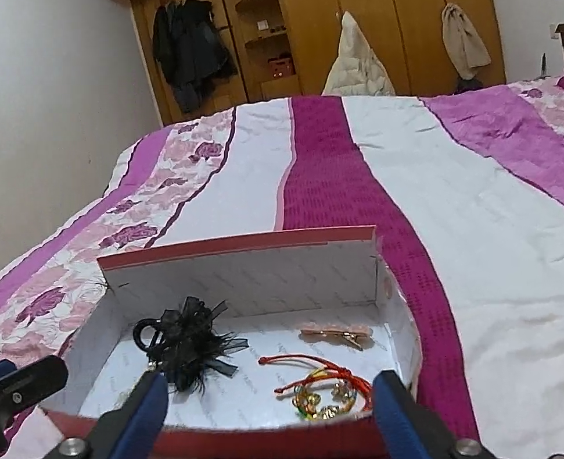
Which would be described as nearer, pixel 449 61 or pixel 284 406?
pixel 284 406

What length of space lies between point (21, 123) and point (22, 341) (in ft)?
6.03

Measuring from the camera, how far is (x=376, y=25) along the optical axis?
7.172 feet

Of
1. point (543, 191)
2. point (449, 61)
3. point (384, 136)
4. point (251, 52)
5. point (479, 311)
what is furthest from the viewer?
point (251, 52)

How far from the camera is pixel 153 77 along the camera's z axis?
9.942 ft

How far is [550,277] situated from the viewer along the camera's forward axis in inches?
11.44

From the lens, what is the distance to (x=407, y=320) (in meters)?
0.24

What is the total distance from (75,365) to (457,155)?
0.83 metres

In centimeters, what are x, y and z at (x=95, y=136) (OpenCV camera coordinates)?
(-130.5, -70.7, 224.0)

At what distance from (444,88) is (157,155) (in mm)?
2123

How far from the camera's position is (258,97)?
2961 mm

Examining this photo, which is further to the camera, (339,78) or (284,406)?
(339,78)

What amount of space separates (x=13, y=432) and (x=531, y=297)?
1.666ft

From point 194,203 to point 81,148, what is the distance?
6.151 ft

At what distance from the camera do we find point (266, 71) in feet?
9.33

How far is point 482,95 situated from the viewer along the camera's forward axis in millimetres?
1098

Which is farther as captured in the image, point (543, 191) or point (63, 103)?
point (63, 103)

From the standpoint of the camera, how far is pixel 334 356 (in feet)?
0.89

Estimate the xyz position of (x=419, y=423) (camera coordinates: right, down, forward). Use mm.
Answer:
(37, 50, 79)

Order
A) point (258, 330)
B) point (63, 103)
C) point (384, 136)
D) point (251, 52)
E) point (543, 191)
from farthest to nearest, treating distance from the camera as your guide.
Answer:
point (251, 52) → point (63, 103) → point (384, 136) → point (543, 191) → point (258, 330)

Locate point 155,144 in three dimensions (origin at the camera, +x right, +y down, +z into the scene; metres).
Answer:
(-0.458, -0.325, 1.239)

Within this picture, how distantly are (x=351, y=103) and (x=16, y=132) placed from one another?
1737 millimetres

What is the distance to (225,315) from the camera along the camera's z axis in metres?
0.34
